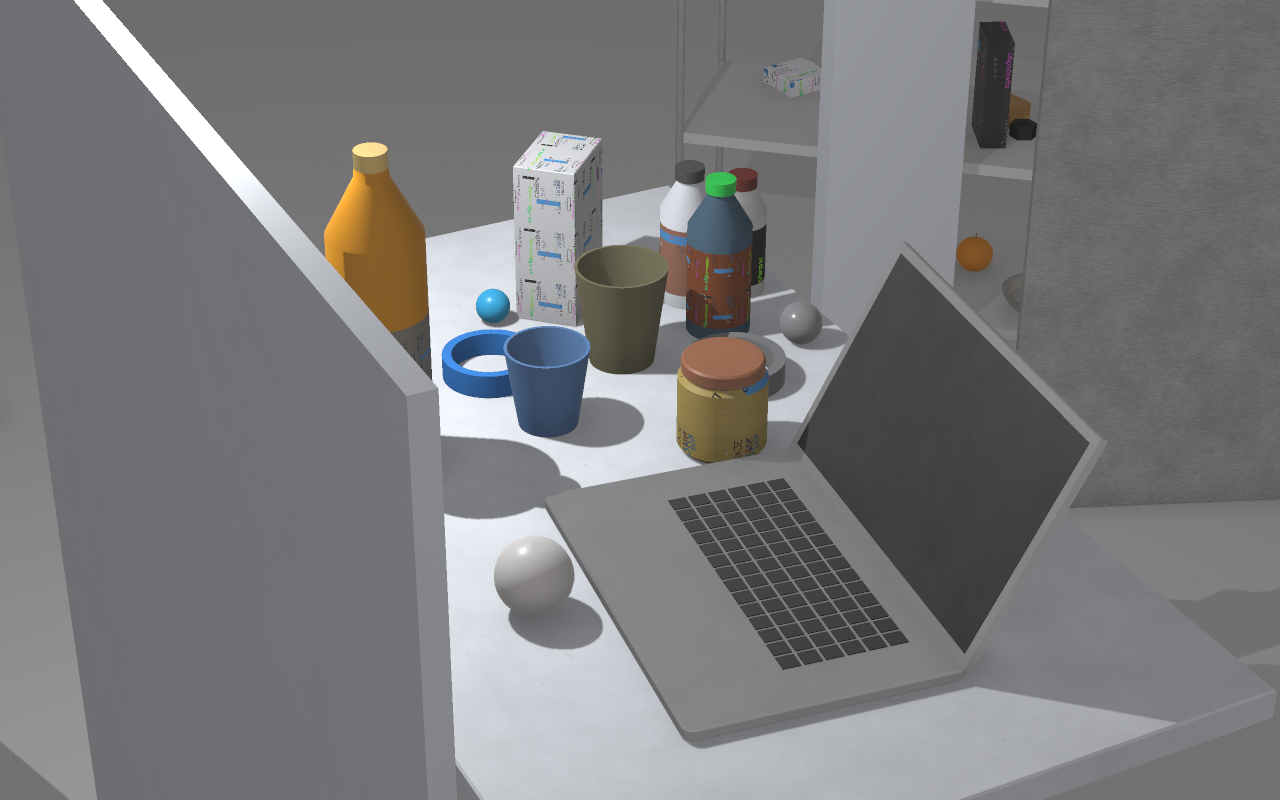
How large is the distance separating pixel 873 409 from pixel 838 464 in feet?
0.203

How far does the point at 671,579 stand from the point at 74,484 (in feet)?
2.362

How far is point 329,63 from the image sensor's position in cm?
483.6

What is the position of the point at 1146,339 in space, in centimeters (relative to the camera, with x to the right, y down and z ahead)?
(69.6, -8.3, 329.8)

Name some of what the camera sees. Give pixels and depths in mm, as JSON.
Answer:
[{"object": "ball", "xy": [801, 322], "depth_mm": 2378}]

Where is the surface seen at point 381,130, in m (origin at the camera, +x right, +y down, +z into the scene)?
(-0.490, -0.511, 4.555)

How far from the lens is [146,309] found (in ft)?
6.380

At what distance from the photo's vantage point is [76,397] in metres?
2.306

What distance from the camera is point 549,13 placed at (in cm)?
507.5

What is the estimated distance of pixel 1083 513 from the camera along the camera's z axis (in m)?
3.422

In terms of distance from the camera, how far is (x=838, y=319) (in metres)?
3.693

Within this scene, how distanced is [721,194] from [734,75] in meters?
1.714

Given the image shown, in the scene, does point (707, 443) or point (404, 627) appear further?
point (707, 443)

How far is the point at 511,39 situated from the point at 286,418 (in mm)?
3401

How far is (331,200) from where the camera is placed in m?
4.292

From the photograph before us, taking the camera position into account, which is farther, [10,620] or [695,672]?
[10,620]

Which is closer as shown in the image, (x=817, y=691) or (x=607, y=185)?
(x=817, y=691)

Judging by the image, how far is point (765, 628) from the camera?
1.969m
